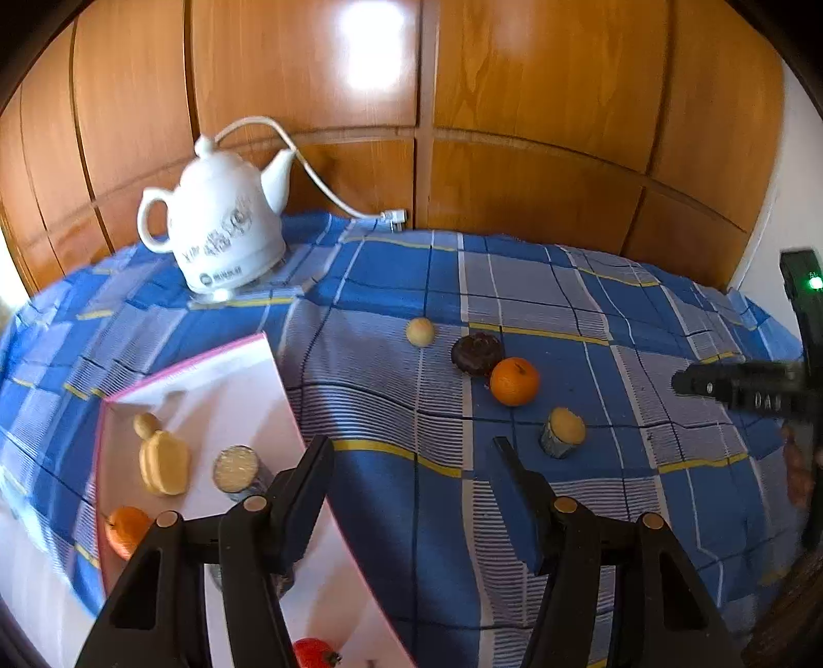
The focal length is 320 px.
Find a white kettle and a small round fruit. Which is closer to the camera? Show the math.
White kettle: pixel (227, 207), depth ≈ 27.3 cm
Small round fruit: pixel (515, 381), depth ≈ 22.7 cm
Comparison: 22.7 < 27.3
Answer: small round fruit
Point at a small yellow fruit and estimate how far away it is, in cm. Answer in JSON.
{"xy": [147, 423], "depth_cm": 19.2}
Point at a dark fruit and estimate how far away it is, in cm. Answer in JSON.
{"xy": [476, 353], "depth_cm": 25.6}
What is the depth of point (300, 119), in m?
0.347
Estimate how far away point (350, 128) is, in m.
0.368
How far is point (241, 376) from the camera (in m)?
0.248
